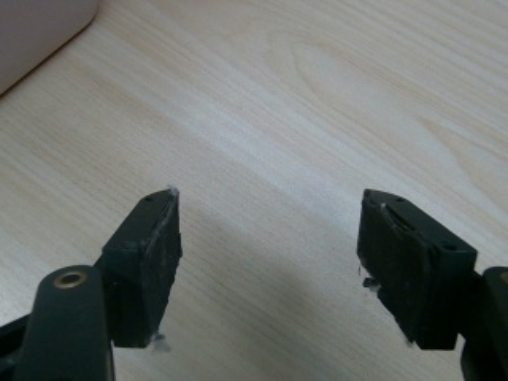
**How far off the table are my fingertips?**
The tips are 23 millimeters up.

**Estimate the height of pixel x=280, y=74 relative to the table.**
Its height is 0 millimeters.

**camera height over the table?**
The camera is at 129 millimeters.

